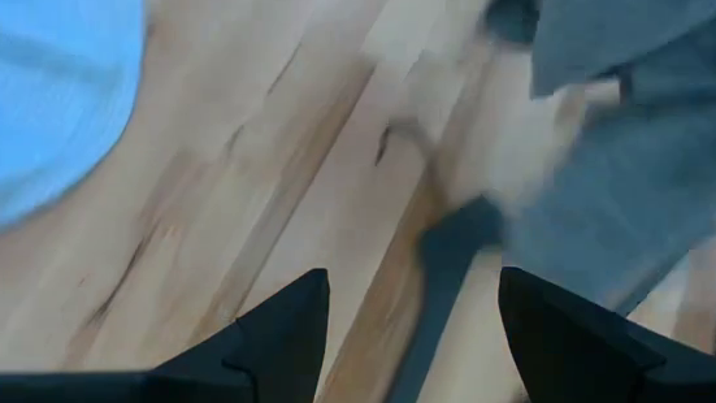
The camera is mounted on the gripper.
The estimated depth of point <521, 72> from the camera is 0.367 m.
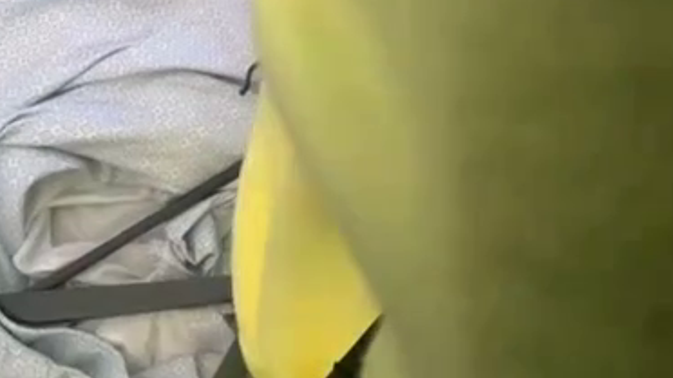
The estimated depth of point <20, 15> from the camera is 0.422 m.
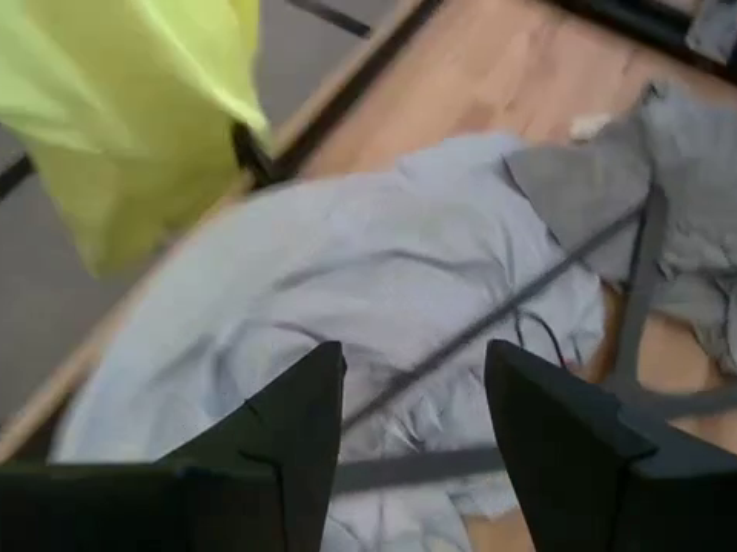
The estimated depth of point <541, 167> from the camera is 0.478 m.
